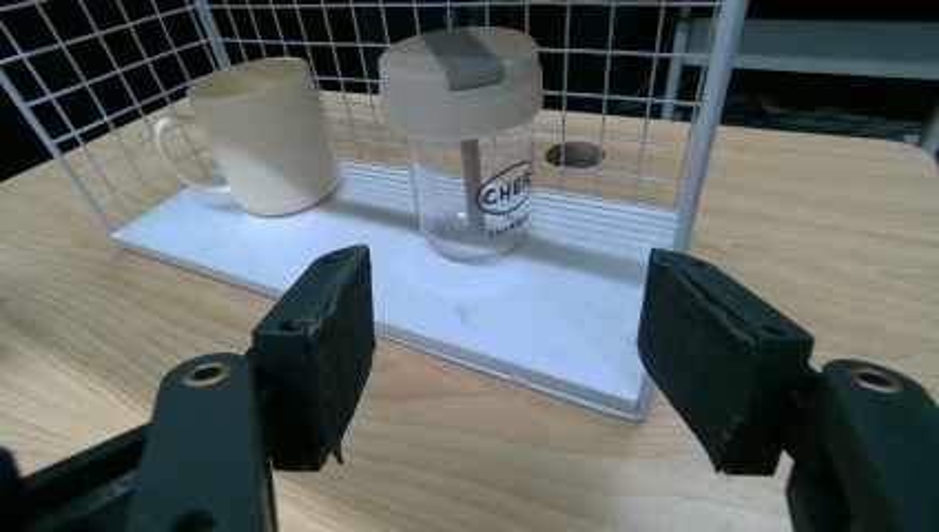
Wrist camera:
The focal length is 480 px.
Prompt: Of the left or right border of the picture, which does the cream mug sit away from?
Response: right

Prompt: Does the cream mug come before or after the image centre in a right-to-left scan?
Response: after

